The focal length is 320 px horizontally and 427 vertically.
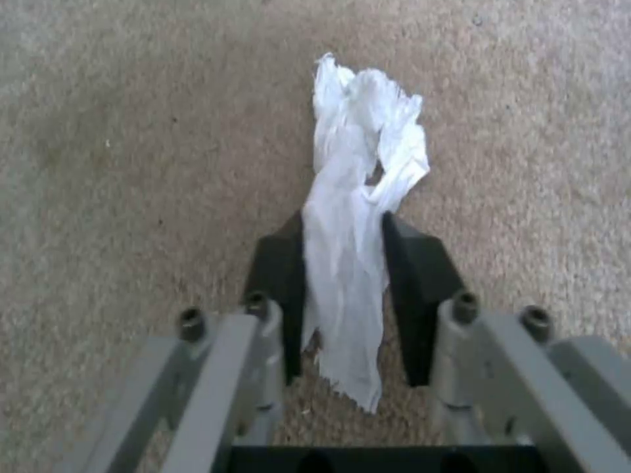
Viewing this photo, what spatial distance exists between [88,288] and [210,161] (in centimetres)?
6.3

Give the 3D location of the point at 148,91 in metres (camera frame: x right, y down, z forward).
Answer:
(-0.087, -0.056, 0.164)

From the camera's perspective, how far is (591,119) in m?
0.158

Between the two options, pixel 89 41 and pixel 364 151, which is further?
pixel 89 41

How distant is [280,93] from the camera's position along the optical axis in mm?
164

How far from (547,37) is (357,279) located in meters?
0.167

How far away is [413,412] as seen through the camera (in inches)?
4.34

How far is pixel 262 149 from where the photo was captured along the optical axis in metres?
0.151

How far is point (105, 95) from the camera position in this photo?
164 mm

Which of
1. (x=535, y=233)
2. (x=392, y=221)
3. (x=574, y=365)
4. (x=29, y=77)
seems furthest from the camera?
(x=29, y=77)

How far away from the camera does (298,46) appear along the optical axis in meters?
0.176

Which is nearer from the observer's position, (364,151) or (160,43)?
(364,151)

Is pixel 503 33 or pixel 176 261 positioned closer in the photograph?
pixel 176 261

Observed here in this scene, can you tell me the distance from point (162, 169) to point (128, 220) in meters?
0.023

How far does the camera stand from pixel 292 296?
93 mm

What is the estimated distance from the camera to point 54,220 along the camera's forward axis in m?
0.138

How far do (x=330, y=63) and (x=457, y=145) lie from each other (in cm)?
6.7

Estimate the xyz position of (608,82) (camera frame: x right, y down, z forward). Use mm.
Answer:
(154, -61, 167)

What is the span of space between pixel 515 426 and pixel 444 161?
10.5 centimetres

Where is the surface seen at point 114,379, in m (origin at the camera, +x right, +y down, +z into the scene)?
(-0.073, 0.039, 0.114)

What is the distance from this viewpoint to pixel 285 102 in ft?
0.531

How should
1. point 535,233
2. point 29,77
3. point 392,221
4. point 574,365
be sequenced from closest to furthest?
1. point 574,365
2. point 392,221
3. point 535,233
4. point 29,77
